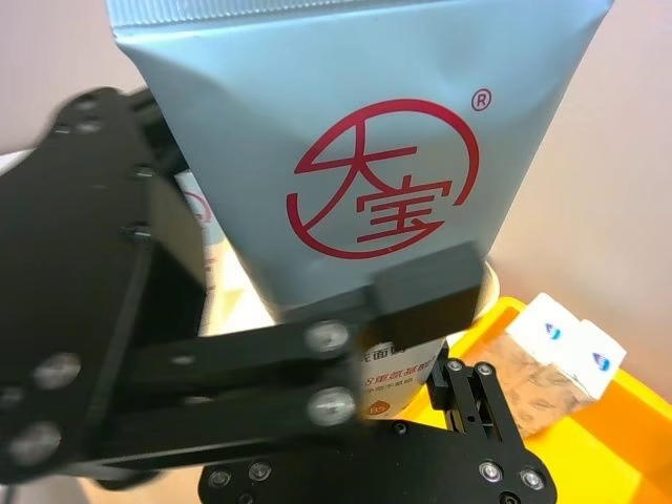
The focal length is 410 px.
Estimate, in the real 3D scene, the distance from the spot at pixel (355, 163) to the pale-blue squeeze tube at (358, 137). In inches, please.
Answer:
0.2
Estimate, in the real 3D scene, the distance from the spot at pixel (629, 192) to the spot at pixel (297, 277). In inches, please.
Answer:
11.3
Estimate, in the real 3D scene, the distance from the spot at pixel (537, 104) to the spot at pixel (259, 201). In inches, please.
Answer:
2.1
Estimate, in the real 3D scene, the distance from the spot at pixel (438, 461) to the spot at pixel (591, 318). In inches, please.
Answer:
11.5
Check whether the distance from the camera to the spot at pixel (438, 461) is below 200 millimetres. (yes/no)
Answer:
yes
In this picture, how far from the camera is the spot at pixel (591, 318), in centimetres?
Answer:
33.8
